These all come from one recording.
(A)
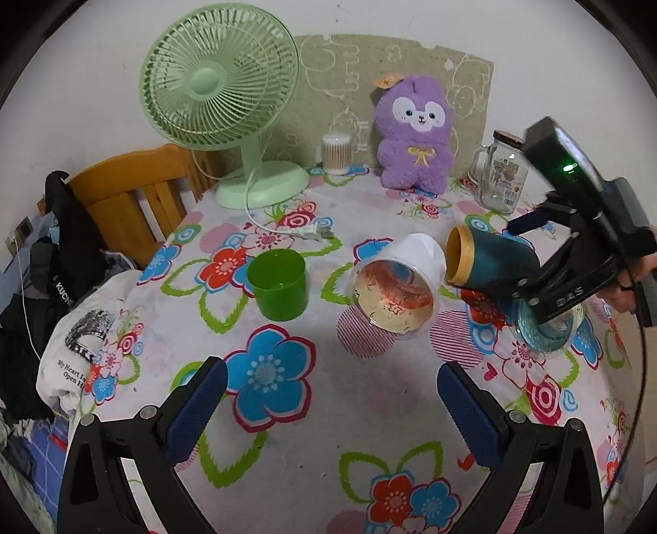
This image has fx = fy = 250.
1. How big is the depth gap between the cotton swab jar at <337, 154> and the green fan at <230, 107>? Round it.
19 cm.
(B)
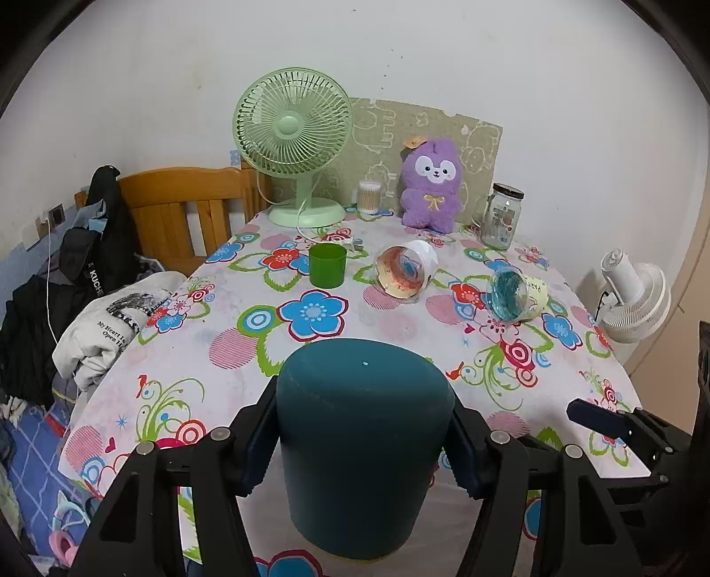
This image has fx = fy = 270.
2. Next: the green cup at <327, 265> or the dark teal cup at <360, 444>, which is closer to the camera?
The dark teal cup.
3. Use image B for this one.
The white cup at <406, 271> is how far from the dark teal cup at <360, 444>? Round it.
36 cm.
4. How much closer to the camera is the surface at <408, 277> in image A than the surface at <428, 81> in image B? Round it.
19 cm.
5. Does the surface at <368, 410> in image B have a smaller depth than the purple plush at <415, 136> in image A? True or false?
True.
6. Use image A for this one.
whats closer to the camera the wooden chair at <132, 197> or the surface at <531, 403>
The surface at <531, 403>.
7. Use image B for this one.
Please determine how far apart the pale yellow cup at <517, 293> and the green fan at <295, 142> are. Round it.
42 cm.
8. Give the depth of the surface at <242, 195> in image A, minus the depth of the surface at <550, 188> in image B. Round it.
-18 cm.
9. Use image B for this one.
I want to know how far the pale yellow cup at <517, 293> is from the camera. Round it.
33 cm.
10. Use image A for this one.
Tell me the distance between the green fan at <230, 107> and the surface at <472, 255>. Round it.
32 cm.
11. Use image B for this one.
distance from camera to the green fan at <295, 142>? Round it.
39 cm.
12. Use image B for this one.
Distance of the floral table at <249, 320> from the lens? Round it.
31 cm.
